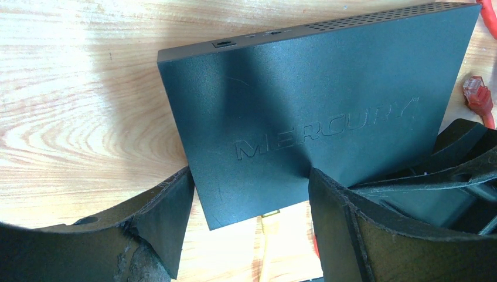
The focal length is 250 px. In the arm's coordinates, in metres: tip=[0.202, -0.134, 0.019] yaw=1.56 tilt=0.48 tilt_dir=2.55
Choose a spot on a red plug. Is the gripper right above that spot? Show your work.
Red plug: pixel (477, 92)
Where the gripper would land: (250, 173)
Offset right in the image ≈ 0.178 m
Offset up in the image ≈ 0.034 m
Image right, in the arm's axes = (cos(yaw), sin(yaw)) = (cos(1.56), sin(1.56)) = (0.011, 1.000)
Image up, in the arm's axes = (-sin(yaw), cos(yaw)) = (-1.000, 0.011)
Move = offset right × image right + offset up × image up = 0.178 × (0.011, 1.000) + 0.034 × (-1.000, 0.011) = (-0.032, 0.178) m
New position = tip + move = (0.202, -0.134) + (-0.032, 0.178) = (0.170, 0.044) m
Length of the move = √((-0.032)² + 0.178²) = 0.181 m
Lined up (within 0.02 m)? 0.181 ≥ 0.02, so no
